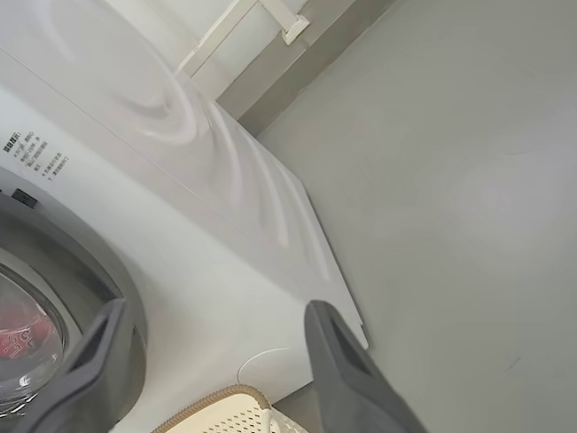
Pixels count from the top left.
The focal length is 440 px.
Depth check: which is nearer the camera, the point at (544, 320) or the point at (493, 266)?
=> the point at (544, 320)
How far away does the point at (522, 220) sit from the point where this was shot?
=> 60.5 cm
What's farther from the viewpoint: the point at (109, 177) or the point at (156, 286)?
=> the point at (156, 286)
depth from camera for the point at (202, 114)
=> 70.2 cm
How far does the point at (83, 138) lie from the point of view of this shot?
=> 35.8 cm
So how far is the point at (156, 286) from the point at (83, 138)?
=> 17.3 cm
I'm wondering how far the point at (522, 220) is from the point at (109, 177).
=> 50.4 cm
